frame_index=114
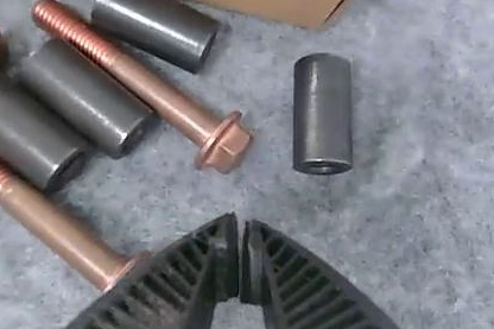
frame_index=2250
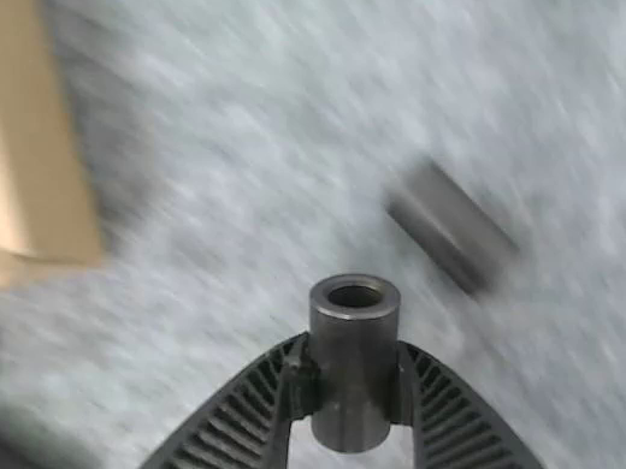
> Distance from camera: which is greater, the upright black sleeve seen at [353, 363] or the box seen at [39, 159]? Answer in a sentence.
The box lies farther out.
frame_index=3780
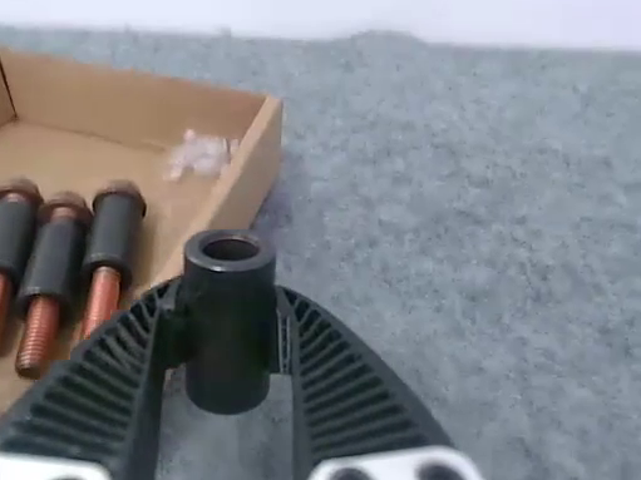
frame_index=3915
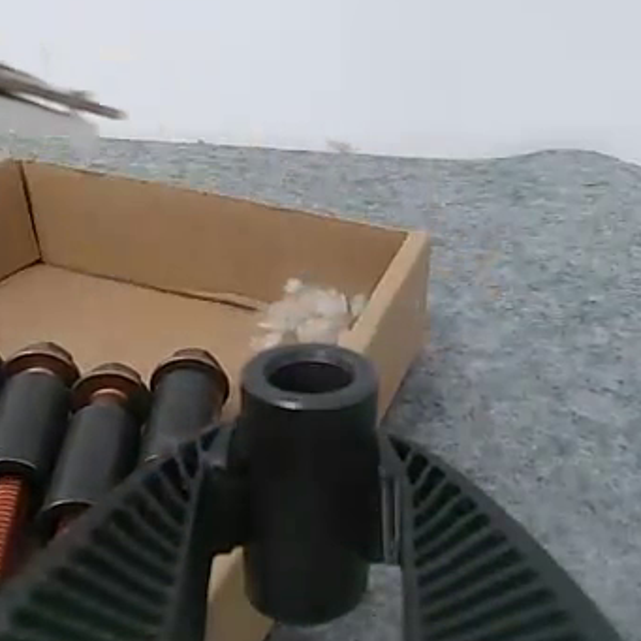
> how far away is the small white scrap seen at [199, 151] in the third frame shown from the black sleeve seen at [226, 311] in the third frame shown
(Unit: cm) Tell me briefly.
Around 15.5 cm.
